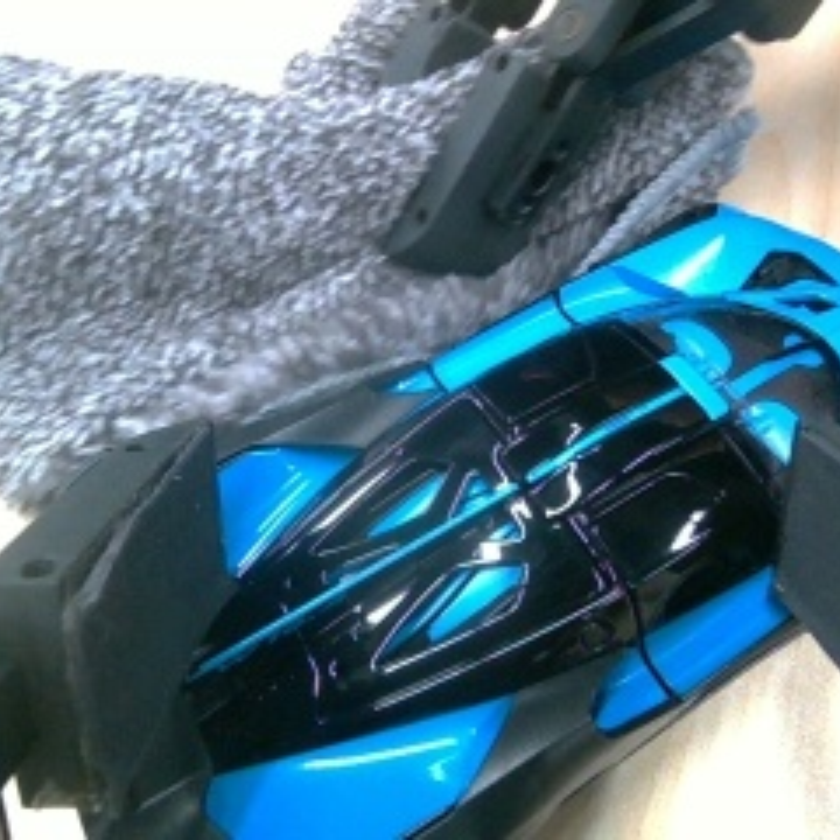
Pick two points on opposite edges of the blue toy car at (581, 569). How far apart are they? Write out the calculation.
Actual size ≈ 6.1 cm
Opposite edges: (473, 339), (656, 728)
Apparent size = √((656 - 473)² + (728 - 339)²) = 430 px
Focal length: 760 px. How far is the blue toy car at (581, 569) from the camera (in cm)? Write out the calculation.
Depth = focal length × actual size / apparent size = 760 × 6.1 / 430 = 10.8 cm
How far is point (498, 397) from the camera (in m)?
0.110
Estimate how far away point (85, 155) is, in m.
0.113
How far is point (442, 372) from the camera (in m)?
0.114
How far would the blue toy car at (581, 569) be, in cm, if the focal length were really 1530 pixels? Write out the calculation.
Depth = focal length × actual size / apparent size = 1530 × 6.1 / 430 = 21.7 cm
